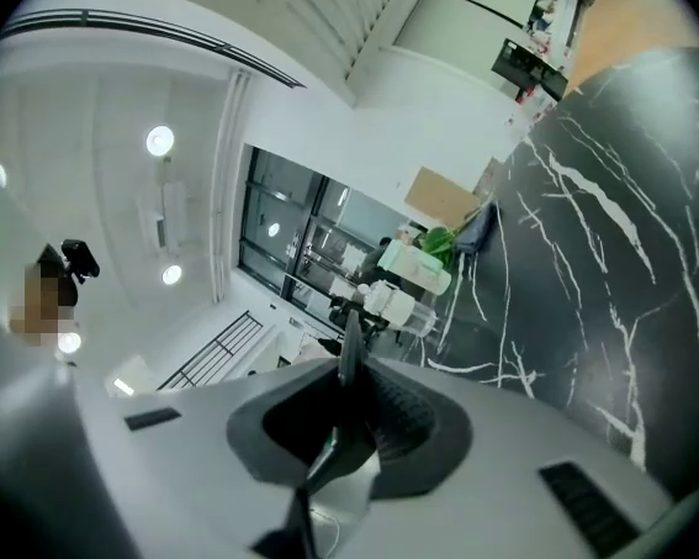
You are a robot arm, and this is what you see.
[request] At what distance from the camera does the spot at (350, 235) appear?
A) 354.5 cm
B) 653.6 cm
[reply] A)
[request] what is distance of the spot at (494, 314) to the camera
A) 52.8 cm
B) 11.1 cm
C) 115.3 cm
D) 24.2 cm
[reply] D)
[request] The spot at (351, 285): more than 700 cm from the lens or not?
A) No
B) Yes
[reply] A)
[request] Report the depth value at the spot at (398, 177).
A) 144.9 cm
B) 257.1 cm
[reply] B)
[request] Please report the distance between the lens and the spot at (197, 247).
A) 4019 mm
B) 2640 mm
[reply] A)
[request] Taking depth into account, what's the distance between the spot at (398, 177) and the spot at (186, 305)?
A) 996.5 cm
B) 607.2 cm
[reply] B)
